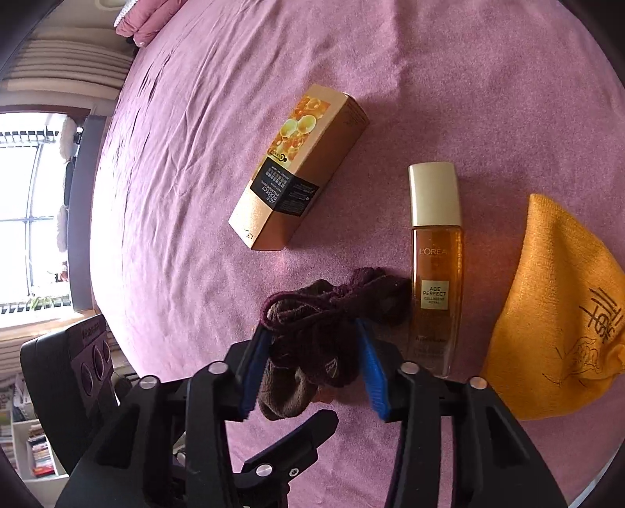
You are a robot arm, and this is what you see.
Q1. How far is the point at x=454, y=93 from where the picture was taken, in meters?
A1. ~0.111 m

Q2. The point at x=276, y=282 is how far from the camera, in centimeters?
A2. ~19.9 cm

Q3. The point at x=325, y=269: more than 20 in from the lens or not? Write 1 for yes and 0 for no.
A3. 0

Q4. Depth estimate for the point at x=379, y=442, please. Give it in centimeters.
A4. ~15.3 cm

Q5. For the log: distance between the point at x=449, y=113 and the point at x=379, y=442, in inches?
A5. ~9.9 in

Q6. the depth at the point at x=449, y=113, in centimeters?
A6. ~11.6 cm

